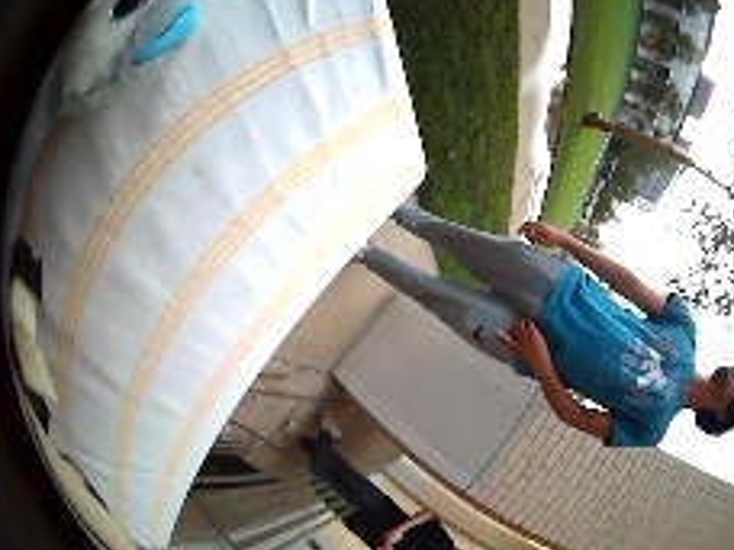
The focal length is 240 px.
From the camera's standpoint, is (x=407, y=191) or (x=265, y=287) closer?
(x=265, y=287)

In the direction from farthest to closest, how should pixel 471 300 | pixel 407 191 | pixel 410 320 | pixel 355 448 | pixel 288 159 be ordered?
1. pixel 355 448
2. pixel 410 320
3. pixel 471 300
4. pixel 407 191
5. pixel 288 159

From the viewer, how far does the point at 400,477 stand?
4816 millimetres

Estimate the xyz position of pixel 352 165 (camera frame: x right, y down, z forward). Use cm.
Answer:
(-1.4, -8.0, 17.4)

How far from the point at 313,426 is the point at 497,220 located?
2790 millimetres

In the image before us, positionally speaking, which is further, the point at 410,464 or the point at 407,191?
the point at 410,464

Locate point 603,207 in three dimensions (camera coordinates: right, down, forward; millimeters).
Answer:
(4275, -1267, 2944)

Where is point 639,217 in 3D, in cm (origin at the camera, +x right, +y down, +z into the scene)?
(446.6, -97.4, 228.8)

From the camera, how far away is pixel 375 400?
1.521 metres

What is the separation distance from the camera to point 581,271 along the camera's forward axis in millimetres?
529

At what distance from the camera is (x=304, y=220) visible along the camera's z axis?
6.83 inches

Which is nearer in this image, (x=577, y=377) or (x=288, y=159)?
(x=288, y=159)

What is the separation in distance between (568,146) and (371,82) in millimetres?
3352

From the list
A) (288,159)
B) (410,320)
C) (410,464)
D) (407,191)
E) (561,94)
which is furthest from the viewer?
(410,464)

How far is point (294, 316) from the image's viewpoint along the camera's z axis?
0.212 metres

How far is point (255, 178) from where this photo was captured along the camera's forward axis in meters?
0.136

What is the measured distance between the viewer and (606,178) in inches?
104.74

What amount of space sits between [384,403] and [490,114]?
83.89 inches

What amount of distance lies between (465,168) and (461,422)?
5.531 ft

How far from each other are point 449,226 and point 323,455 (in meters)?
1.924

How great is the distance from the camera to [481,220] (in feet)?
7.044

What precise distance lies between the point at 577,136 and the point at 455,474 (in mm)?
3650

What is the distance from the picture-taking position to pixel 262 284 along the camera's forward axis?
17.6cm
